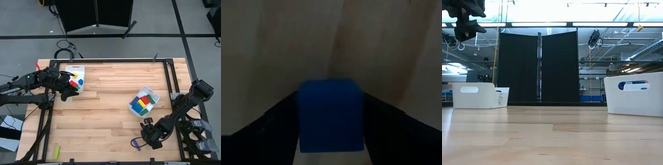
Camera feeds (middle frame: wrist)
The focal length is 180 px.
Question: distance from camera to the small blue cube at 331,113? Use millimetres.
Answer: 87 millimeters

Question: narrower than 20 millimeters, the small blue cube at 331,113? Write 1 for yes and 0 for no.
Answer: 0

